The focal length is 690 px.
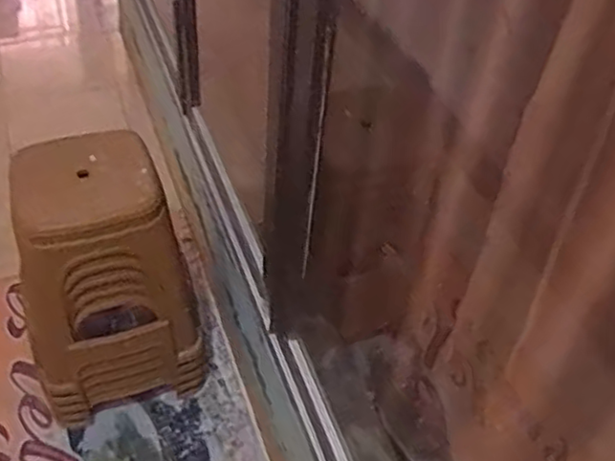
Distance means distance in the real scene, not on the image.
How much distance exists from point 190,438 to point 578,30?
3.841 ft

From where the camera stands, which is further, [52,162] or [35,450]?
[35,450]

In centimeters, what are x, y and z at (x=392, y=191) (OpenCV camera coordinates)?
(16.6, -7.6, 135.1)

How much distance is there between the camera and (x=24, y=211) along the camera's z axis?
4.050 ft

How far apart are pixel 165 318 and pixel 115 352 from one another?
121 millimetres

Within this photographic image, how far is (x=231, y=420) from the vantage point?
157.1cm

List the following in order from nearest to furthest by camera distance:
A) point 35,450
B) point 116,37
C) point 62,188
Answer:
point 62,188 → point 35,450 → point 116,37

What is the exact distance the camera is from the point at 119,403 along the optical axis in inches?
61.01

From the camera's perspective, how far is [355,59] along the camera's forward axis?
1.246 metres

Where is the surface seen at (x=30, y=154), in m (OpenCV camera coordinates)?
(-0.500, -0.137, 1.237)

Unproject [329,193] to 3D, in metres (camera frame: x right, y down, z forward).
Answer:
(0.043, -0.072, 1.342)

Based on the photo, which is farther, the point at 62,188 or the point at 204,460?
the point at 204,460

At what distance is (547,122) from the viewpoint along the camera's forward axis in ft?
2.846

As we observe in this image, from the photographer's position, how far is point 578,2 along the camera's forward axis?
76.2 cm

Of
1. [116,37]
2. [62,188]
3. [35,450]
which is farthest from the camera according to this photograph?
[116,37]

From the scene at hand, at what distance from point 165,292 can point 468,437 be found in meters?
0.696

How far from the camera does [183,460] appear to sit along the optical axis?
150.6 cm

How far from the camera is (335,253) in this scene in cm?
140.1

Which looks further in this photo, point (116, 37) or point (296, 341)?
point (116, 37)

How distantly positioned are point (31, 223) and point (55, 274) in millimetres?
104

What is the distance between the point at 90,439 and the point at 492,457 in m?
0.857

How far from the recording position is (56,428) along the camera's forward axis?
1.510 metres

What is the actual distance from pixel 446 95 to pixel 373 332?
2.547ft
